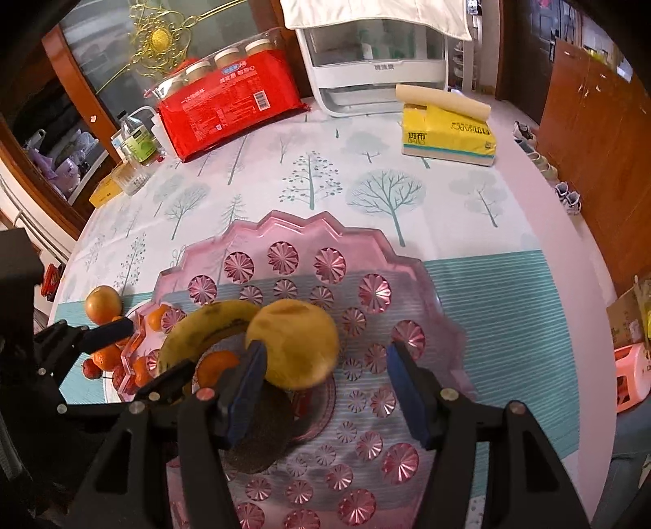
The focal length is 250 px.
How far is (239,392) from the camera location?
7.8 centimetres

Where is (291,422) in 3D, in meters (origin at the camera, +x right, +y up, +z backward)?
(-0.023, -0.098, -0.149)

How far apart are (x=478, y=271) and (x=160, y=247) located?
428 mm

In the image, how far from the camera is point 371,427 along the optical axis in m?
0.155

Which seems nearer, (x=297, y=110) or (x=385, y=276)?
(x=385, y=276)

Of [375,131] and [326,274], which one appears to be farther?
[375,131]

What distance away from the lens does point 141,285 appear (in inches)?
11.74

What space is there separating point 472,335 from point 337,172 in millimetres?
259

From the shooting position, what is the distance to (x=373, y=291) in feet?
0.590

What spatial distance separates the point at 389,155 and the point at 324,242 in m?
0.213

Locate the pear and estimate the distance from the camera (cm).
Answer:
(295, 342), 14.6 cm

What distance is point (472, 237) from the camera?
0.231 m

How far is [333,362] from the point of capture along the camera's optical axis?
0.150m

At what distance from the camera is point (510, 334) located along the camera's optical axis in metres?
0.178

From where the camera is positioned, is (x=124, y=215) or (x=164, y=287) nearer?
(x=164, y=287)

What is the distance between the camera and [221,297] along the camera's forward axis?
0.713 feet

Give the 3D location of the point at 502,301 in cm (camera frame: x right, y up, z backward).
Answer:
(16.7, -2.1, -19.3)

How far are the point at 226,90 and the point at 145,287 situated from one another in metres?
0.391
